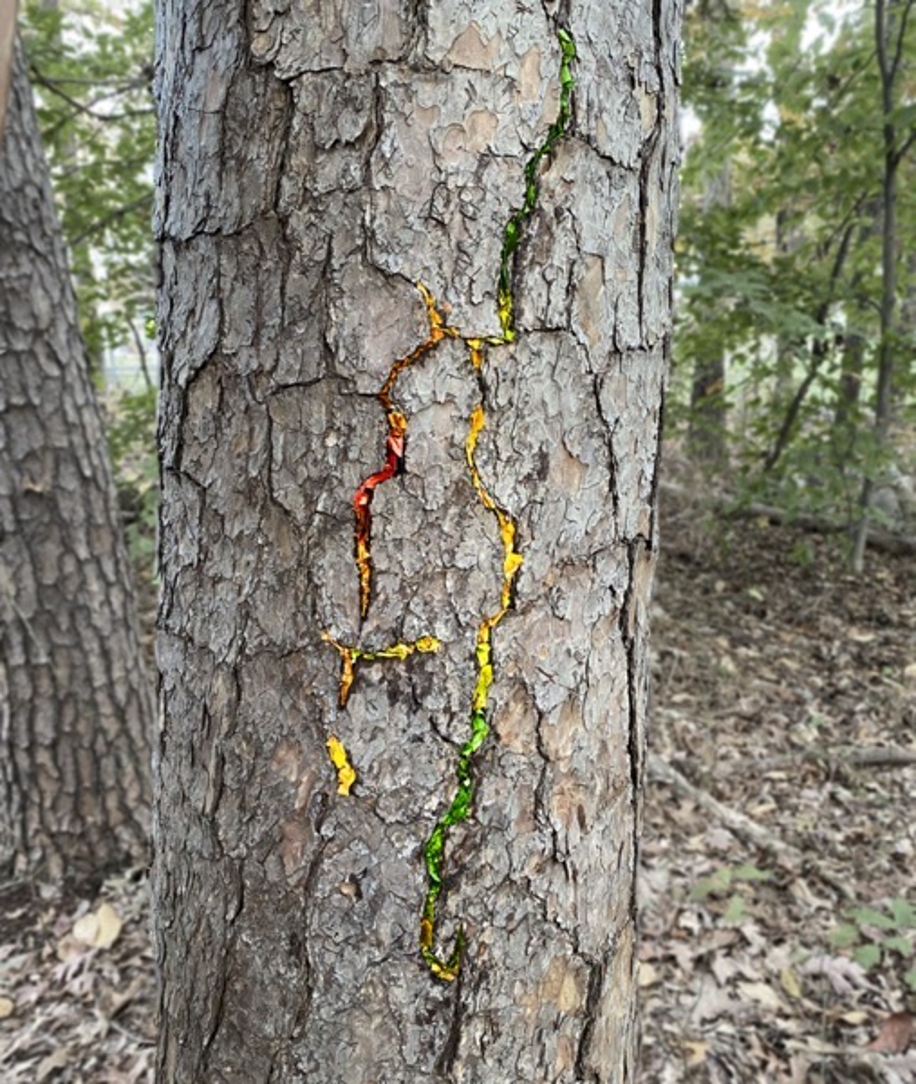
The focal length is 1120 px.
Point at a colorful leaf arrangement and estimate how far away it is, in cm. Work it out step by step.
Location: (488, 499)
Edges: (430, 969), (560, 29)
Apparent span = √((560 - 430)² + (969 - 29)²) = 949 px
Real span ≈ 64.6 cm
Depth = focal length × real span / apparent span = 1120 × 64.6 / 949 = 76.2 cm
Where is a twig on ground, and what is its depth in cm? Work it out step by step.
Location: (743, 824)
Edges: (647, 761), (853, 897)
Apparent span = √((853 - 647)² + (897 - 761)²) = 247 px
Real span ≈ 33.7 cm
Depth = focal length × real span / apparent span = 1120 × 33.7 / 247 = 152.8 cm
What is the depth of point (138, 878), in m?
1.41
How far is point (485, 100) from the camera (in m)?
0.75
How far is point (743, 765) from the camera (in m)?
1.70
